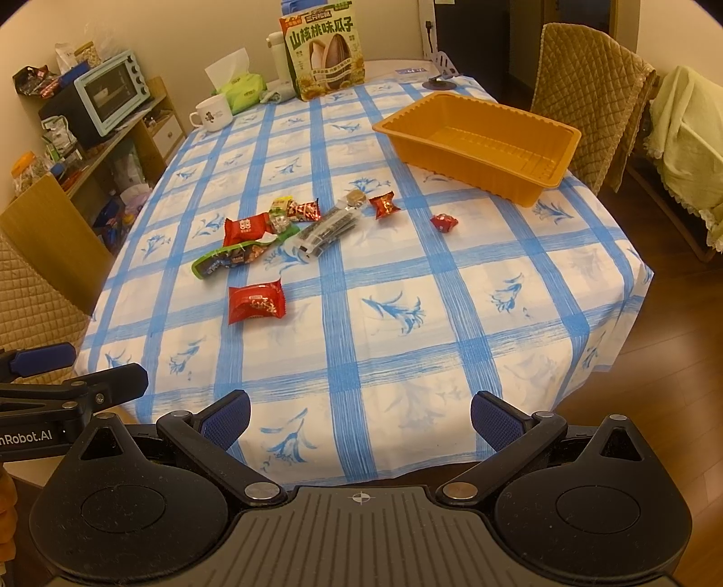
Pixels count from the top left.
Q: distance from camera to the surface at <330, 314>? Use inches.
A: 13.5 inches
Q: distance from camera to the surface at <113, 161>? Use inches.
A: 43.1 inches
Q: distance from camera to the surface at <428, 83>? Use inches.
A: 27.8 inches
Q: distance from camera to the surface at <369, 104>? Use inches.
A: 25.8 inches
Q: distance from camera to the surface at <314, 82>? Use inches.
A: 27.5 inches
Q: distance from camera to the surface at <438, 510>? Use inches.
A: 2.0 inches
